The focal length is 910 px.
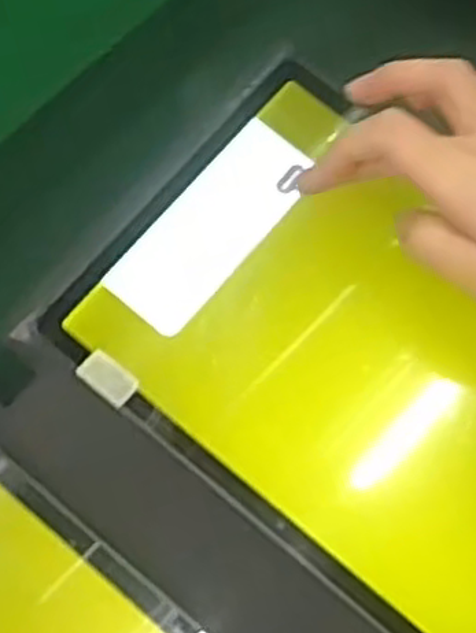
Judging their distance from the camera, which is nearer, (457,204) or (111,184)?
(457,204)

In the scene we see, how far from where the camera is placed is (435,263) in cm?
31.3

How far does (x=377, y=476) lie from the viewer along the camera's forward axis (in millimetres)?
357

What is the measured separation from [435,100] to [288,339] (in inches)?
4.45

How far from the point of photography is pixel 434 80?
1.066 feet

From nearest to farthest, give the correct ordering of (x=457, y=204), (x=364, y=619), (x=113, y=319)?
(x=457, y=204), (x=364, y=619), (x=113, y=319)

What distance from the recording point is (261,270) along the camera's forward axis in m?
0.386

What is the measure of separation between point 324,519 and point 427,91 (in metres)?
0.168

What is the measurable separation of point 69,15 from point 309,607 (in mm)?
349

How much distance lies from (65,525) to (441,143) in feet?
0.666

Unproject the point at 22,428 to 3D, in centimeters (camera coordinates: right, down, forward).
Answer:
(-8.7, 4.6, 37.7)

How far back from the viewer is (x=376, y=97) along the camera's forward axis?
0.337 metres

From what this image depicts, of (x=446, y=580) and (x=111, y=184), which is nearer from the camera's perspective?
(x=446, y=580)

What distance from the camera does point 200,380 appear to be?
1.227ft

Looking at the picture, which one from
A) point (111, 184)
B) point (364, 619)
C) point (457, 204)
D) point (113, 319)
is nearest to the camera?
point (457, 204)

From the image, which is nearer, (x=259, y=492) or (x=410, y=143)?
(x=410, y=143)

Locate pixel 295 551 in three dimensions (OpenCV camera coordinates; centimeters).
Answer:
(2.3, 9.2, 35.2)

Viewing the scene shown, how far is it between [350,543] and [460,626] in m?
0.052

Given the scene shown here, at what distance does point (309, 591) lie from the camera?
0.348 metres

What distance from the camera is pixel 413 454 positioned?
0.357m

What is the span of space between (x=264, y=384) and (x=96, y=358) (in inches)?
2.73

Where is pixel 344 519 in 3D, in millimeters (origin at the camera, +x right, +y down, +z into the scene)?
(42, 81, 354)

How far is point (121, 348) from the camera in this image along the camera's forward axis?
0.380 meters
